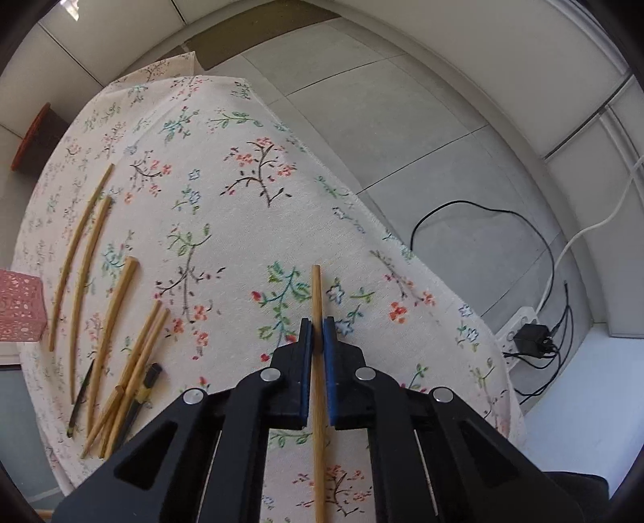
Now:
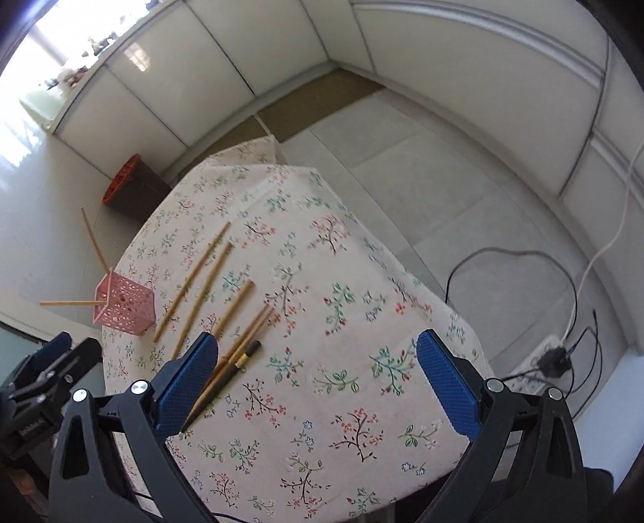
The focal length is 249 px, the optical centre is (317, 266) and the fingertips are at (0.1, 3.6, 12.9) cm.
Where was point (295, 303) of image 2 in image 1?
[203, 301]
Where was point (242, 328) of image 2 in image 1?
[133, 339]
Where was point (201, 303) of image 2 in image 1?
[83, 295]
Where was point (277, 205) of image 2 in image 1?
[178, 129]
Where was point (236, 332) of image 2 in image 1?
[126, 345]
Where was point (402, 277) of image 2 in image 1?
[386, 247]
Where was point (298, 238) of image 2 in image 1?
[205, 179]
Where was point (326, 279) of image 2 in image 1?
[255, 253]
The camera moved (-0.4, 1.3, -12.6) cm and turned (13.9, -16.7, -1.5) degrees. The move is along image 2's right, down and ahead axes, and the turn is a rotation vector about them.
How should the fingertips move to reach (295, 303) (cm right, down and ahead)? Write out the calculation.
Match in image 1: (203, 301)
Lens distortion: small
With the camera's turn undone = (203, 301) rotated by (-13.9, 16.7, 1.5) degrees = (277, 358)
Disparity in y = 358 − 303 = 55 px
Pixels from centre = 358 − 266 = 92 px
Depth = (focal length × move down − pixels from centre × move ahead) / disparity = (249 × 1.3 − 92 × (-12.6)) / 55 = (323.7 − (-1159.2)) / 55 = 1482.9 / 55 = 27.0 cm
Right of the camera ≈ -2.5 cm
Down from the camera ≈ 4.1 cm
From the fingertips = (right, down, depth) − fingertips = (-2.5, 4.1, 27.0) − (0.1, 3.6, 12.9) = (-2.6, 0.5, 14.1) cm
Between the fingers? no
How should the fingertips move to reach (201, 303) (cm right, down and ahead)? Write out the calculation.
Match in image 1: (83, 295)
Lens distortion: noticeable, but triangulation still works here
With the camera's turn undone = (83, 295) rotated by (-13.9, 16.7, 1.5) degrees = (184, 343)
Disparity in y = 343 − 303 = 40 px
Pixels from centre = 343 − 266 = 77 px
Depth = (focal length × move down − pixels from centre × move ahead) / disparity = (249 × 1.3 − 77 × (-12.6)) / 40 = (323.7 − (-970.2)) / 40 = 1293.9 / 40 = 32.3 cm
Right of the camera ≈ -16.5 cm
Down from the camera ≈ 5.2 cm
From the fingertips = (right, down, depth) − fingertips = (-16.5, 5.2, 32.3) − (0.1, 3.6, 12.9) = (-16.6, 1.6, 19.4) cm
Between the fingers? no
